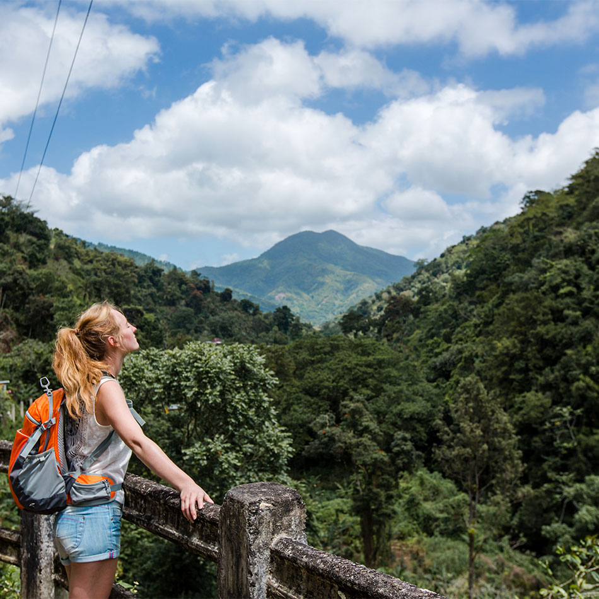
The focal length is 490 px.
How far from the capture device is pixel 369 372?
25.0 m

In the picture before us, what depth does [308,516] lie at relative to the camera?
1150cm

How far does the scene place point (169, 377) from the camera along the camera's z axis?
10461 millimetres

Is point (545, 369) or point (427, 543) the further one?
point (545, 369)

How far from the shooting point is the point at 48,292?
34.1 m

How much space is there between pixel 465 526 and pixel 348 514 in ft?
12.9

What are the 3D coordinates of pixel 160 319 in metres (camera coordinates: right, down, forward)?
(-16.96, 2.42, 59.22)

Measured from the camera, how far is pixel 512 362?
76.4ft

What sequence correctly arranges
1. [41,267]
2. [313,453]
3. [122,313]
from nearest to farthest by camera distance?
1. [122,313]
2. [313,453]
3. [41,267]

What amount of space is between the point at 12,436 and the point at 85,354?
12.1 metres

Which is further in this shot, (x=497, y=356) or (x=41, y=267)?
(x=41, y=267)

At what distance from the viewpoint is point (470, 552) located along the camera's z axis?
13.1 meters

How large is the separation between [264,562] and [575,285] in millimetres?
25591

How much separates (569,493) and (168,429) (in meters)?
12.7

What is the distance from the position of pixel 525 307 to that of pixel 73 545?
25.3 metres

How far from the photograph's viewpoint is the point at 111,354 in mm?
1846

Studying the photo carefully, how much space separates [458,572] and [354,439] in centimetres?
500

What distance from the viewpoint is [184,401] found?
1055 cm

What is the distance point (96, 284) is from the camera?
4503 centimetres

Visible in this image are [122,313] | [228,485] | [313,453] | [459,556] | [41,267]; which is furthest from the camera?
[41,267]

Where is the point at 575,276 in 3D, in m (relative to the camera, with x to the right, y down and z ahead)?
(13.43, -1.12, 23.62)

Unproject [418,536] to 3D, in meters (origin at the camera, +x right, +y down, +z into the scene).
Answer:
(4.23, 8.42, 17.27)

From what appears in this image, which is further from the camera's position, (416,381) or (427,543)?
(416,381)
